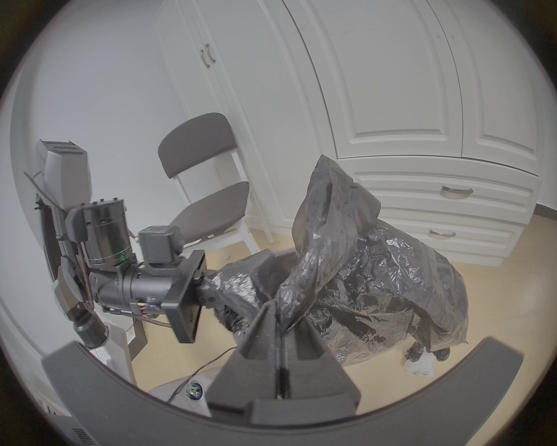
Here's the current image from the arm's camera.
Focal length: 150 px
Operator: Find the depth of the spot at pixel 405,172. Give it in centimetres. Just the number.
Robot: 35.7
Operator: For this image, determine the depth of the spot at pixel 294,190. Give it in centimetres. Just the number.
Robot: 67.5
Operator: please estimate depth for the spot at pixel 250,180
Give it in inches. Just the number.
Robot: 31.2
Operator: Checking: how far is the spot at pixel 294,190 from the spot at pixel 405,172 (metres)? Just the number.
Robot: 0.447
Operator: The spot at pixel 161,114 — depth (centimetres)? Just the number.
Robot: 62.0
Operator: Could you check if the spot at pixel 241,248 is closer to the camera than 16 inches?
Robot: no
